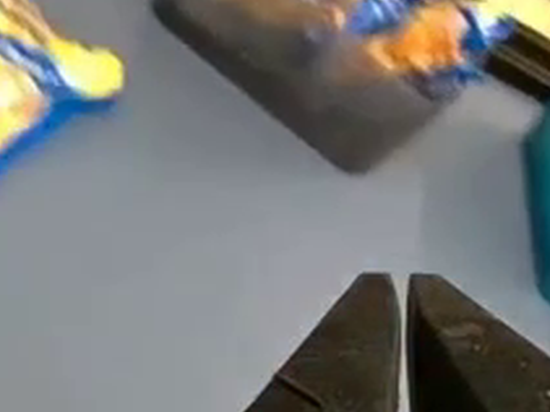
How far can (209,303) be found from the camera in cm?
41.7

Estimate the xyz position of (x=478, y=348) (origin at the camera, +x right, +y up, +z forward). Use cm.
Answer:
(2.0, -1.4, 8.3)

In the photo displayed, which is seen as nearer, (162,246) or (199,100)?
(162,246)

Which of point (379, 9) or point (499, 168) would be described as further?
point (499, 168)

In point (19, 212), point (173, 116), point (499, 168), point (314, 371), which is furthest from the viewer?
point (499, 168)

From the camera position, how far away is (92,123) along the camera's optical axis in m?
0.446

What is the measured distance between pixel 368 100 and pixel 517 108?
24.2cm

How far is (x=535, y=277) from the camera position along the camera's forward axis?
551 millimetres

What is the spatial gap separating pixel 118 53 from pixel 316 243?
155mm

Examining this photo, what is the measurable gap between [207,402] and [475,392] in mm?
320

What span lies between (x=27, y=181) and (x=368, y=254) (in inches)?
7.59

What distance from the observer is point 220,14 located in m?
0.491

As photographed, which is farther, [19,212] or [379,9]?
[379,9]

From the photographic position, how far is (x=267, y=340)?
0.421 metres

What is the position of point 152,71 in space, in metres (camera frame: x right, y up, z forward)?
(-0.069, 0.077, 0.491)

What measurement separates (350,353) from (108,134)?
15.00 inches

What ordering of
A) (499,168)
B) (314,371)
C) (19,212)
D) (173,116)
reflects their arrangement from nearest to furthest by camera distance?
(314,371) → (19,212) → (173,116) → (499,168)

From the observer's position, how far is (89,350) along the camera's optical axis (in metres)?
0.372

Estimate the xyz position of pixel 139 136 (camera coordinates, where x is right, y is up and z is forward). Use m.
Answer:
(-0.071, 0.037, 0.458)

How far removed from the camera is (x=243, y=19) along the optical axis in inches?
19.09

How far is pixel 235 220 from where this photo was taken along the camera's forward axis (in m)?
0.455

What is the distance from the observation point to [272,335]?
1.390 feet

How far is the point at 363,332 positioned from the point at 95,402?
29.4cm
